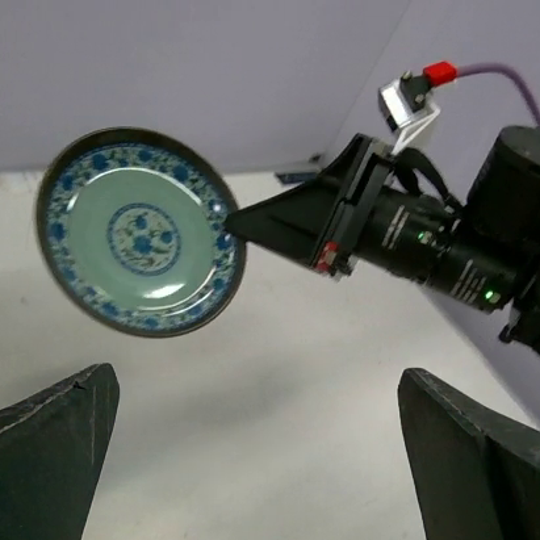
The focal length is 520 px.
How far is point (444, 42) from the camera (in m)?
0.80
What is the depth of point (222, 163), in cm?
89.9
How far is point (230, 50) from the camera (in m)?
0.72
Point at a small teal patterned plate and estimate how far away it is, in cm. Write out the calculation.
Position in the image: (135, 243)
Opposite edges: (61, 153), (220, 312)
Apparent size = sqrt((220 - 61)^2 + (312 - 153)^2) = 225 px
Physical size: about 14.7 cm
Distance = focal length * physical size / apparent size = 520 * 14.7 / 225 = 34.0 cm
